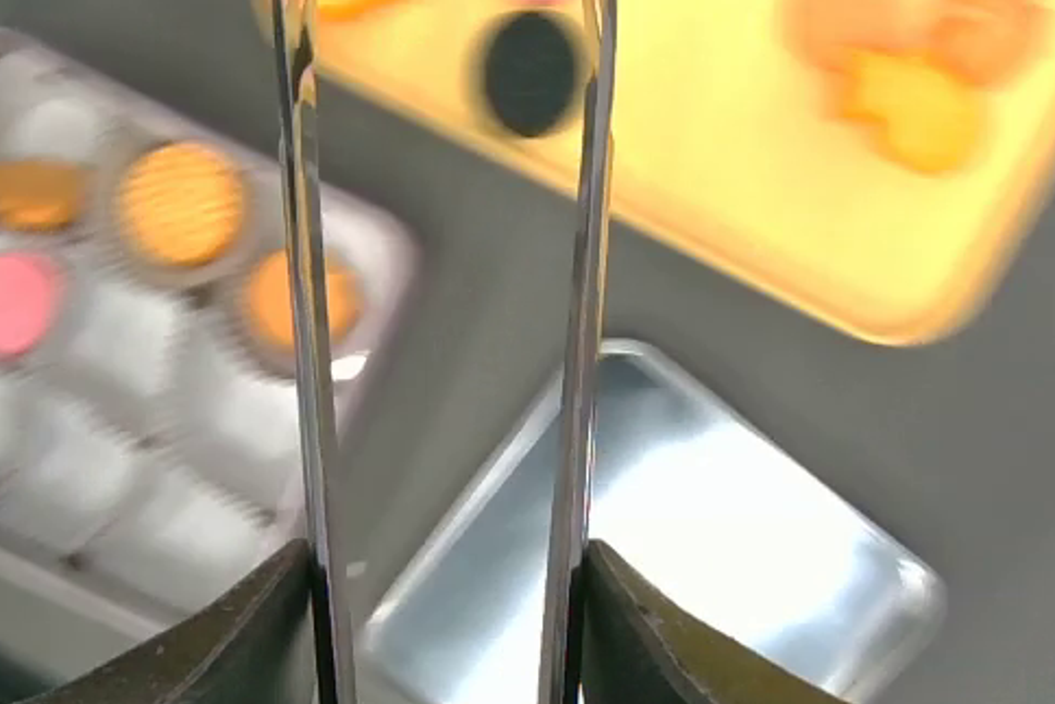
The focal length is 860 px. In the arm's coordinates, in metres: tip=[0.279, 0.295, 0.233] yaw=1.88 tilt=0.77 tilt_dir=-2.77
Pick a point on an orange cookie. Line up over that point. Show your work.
Orange cookie: at (179, 197)
Spot straight below the gripper: (483, 432)
Error right in the image ≈ -0.121 m
Error up in the image ≈ 0.095 m
Image right, in the arm's axes = (cos(yaw), sin(yaw)) = (cos(1.88), sin(1.88)) = (-0.304, 0.953)
Image up, in the arm's axes = (-sin(yaw), cos(yaw)) = (-0.953, -0.304)
Move = error right * image right + error up * image up = -0.121 * (-0.304, 0.953) + 0.095 * (-0.953, -0.304) = (-0.054, -0.144) m
Target = tip + move = (0.279, 0.295) + (-0.054, -0.144) = (0.225, 0.151) m
Distance to move = sqrt((-0.054)^2 + (-0.144)^2) = 0.154 m
Already lined up (within 0.02 m)? 0.154 >= 0.02, so no
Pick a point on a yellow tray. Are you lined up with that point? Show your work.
Yellow tray: at (737, 168)
Spot straight below the gripper: (483, 432)
Error right in the image ≈ 0.102 m
Error up in the image ≈ 0.108 m
Image right, in the arm's axes = (cos(yaw), sin(yaw)) = (cos(1.88), sin(1.88)) = (-0.304, 0.953)
Image up, in the arm's axes = (-sin(yaw), cos(yaw)) = (-0.953, -0.304)
Move = error right * image right + error up * image up = 0.102 * (-0.304, 0.953) + 0.108 * (-0.953, -0.304) = (-0.134, 0.064) m
Target = tip + move = (0.279, 0.295) + (-0.134, 0.064) = (0.145, 0.359) m
Distance to move = sqrt((-0.134)^2 + 0.064^2) = 0.148 m
Lined up (within 0.02 m)? 0.148 >= 0.02, so no
